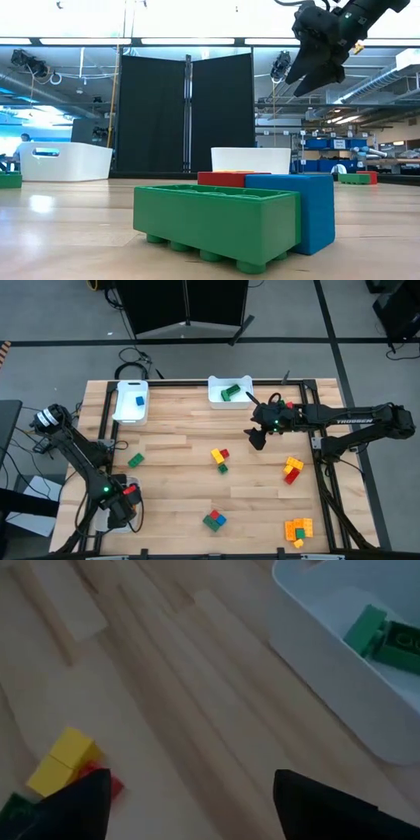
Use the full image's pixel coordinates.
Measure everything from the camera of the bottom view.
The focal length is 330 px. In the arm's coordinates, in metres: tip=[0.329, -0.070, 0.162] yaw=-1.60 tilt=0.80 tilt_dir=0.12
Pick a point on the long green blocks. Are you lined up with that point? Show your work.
Long green blocks: at (404, 644)
Going straight down, the gripper lands at: (210, 838)
Offset right in the picture ≈ 0.177 m
Offset up in the picture ≈ 0.157 m
Picture right, in the arm's axes = (cos(yaw), sin(yaw)) = (cos(-1.60), sin(-1.60)) = (-0.029, -1.000)
Picture up, in the arm's axes = (-sin(yaw), cos(yaw)) = (1.000, -0.029)
Move = offset right · picture right + offset up · picture up = 0.177 · (-0.029, -1.000) + 0.157 · (1.000, -0.029) = (0.152, -0.182) m
New position = tip + move = (0.329, -0.070) + (0.152, -0.182) = (0.481, -0.252) m
Distance to move = √(0.152² + (-0.182)²) = 0.237 m
Lined up (within 0.02 m)? 0.237 ≥ 0.02, so no
